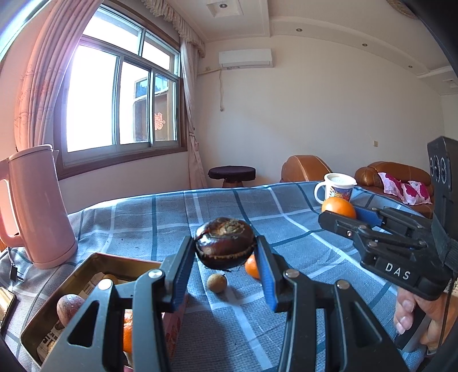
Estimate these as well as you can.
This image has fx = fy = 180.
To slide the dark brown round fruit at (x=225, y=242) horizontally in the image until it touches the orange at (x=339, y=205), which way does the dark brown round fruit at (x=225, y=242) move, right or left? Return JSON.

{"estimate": "right"}

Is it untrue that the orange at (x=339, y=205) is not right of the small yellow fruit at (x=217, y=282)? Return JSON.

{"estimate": "yes"}

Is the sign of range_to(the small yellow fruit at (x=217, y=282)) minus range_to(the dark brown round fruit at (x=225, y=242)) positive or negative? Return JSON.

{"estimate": "positive"}

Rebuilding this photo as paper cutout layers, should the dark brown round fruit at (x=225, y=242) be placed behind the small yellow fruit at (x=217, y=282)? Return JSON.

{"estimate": "no"}

